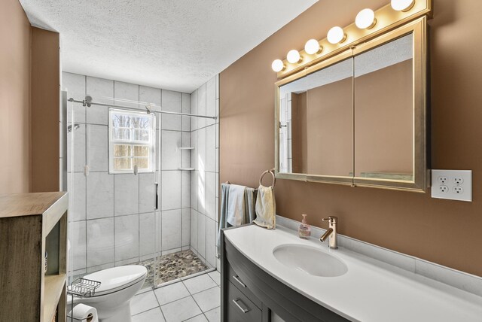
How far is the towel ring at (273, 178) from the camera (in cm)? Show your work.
Edge pixels: (273, 168), (273, 188)
Real span ≈ 15.8 cm
Apparent span = 188 − 168 = 20 px
Focal length ≈ 220 px
Depth = focal length × real span ÷ apparent span = 220 × 15.8 ÷ 20 = 173.8 cm
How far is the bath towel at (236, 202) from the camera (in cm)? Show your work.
Edge pixels: (236, 184), (236, 226)
Real span ≈ 36.1 cm
Apparent span = 226 − 184 = 42 px
Depth = focal length × real span ÷ apparent span = 220 × 36.1 ÷ 42 = 189.1 cm
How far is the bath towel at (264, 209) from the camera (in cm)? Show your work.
Edge pixels: (270, 186), (266, 228)
Real span ≈ 31.8 cm
Apparent span = √((270 − 266)² + (228 − 186)²) = 42 px
Depth = focal length × real span ÷ apparent span = 220 × 31.8 ÷ 42 = 166.6 cm
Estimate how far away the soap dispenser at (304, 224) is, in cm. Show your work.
Edge pixels: (304, 213), (304, 238)
Real span ≈ 15.8 cm
Apparent span = 238 − 213 = 25 px
Depth = focal length × real span ÷ apparent span = 220 × 15.8 ÷ 25 = 139.0 cm
